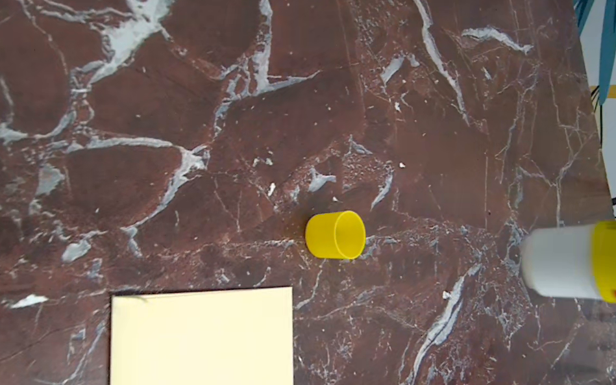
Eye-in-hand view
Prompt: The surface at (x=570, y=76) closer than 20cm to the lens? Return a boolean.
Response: False

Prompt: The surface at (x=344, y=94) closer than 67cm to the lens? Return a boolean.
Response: True

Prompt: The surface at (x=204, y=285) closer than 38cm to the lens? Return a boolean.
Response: True

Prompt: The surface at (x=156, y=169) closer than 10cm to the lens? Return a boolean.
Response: False

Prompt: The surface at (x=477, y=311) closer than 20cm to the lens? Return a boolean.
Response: False

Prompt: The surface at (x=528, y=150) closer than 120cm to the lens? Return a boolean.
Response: True

